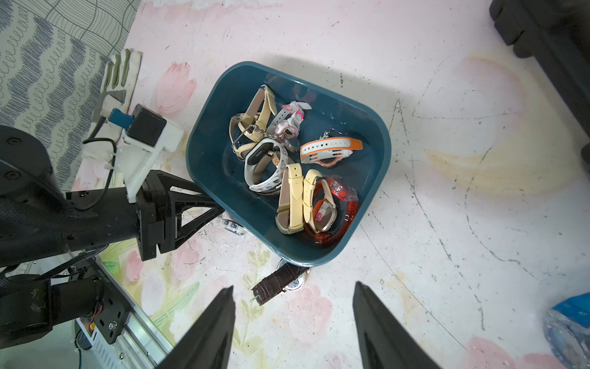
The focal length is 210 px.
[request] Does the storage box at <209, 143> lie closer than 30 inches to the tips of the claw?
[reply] Yes.
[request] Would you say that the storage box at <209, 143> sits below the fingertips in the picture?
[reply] No.
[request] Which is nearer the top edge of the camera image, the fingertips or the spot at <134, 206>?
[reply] The spot at <134, 206>.
